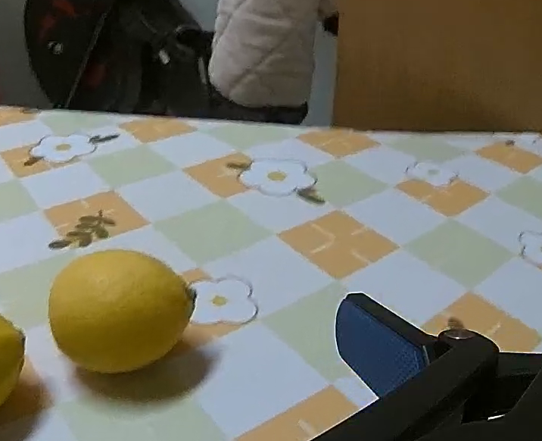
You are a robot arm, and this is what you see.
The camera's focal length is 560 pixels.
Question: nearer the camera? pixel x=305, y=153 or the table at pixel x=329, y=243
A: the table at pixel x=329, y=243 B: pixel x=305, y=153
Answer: A

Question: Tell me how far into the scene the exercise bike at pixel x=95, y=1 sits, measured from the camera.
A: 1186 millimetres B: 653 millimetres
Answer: A

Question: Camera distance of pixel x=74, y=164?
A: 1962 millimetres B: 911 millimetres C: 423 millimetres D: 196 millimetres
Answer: C

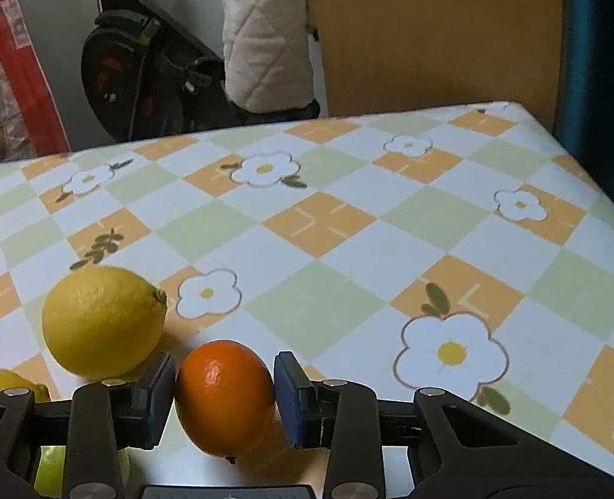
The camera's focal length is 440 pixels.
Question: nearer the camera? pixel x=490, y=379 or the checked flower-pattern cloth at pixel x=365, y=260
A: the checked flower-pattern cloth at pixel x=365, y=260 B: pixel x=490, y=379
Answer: B

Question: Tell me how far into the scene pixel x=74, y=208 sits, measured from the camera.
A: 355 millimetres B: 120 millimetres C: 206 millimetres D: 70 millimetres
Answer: A

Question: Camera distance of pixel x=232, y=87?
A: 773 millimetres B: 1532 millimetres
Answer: A

